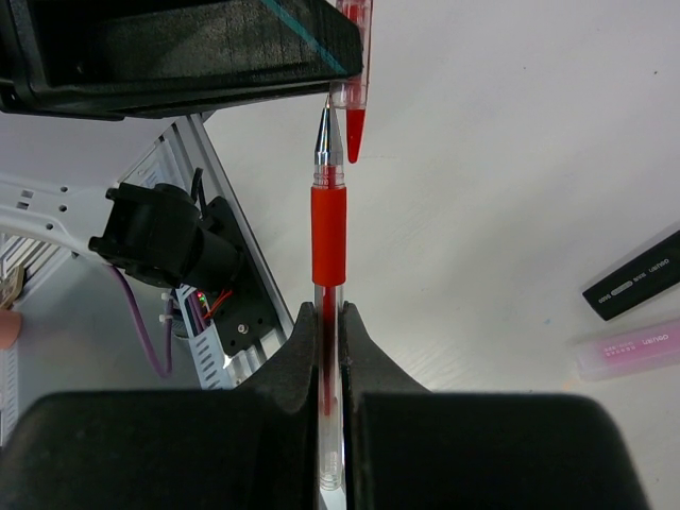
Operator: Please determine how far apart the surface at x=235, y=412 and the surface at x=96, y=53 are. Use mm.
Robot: 114 mm
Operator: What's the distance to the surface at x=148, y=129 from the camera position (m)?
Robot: 0.647 m
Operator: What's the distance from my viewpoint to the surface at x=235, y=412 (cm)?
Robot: 3.4 cm
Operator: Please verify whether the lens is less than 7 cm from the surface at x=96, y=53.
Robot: No
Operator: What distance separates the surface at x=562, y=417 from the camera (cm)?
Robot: 3.4 cm
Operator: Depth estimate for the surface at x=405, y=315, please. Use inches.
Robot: 14.1 in
